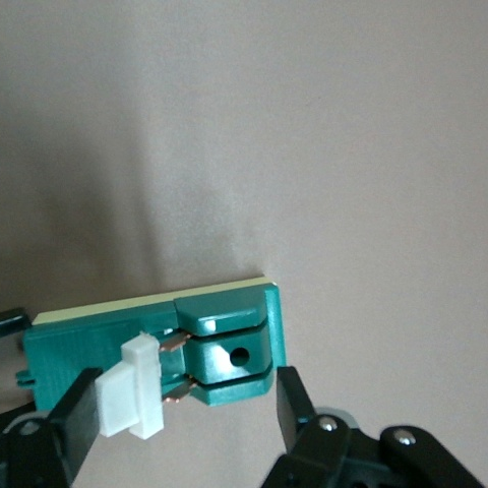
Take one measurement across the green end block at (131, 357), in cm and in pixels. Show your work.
True size ≈ 12.2 cm
Edge pixels: (18, 376), (281, 334)
Size in the image = sqrt((281 - 18)^2 + (376 - 334)^2) = 266 px
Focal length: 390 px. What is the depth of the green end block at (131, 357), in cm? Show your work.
Distance = focal length * true size / size in the image = 390 * 12.2 / 266 = 17.9 cm
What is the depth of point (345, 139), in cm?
21.8
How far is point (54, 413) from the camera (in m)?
0.12
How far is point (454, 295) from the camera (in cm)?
24.1
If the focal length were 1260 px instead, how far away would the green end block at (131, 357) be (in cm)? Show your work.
Distance = focal length * true size / size in the image = 1260 * 12.2 / 266 = 57.8 cm
